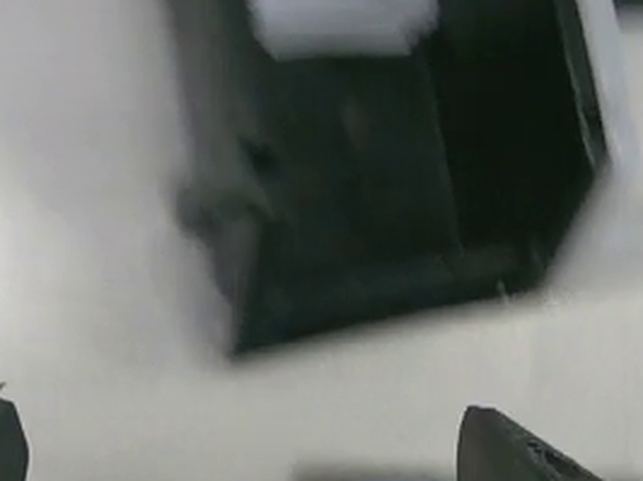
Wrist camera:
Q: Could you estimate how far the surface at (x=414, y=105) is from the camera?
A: It's 37 cm away.
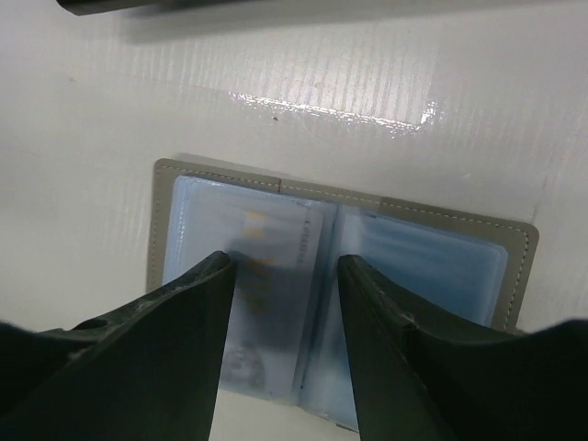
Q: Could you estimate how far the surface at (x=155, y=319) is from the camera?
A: It's 8 cm away.
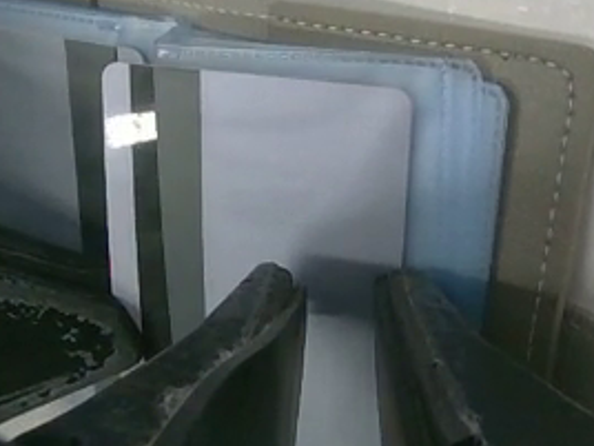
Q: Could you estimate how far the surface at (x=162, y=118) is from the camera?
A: It's 17 cm away.
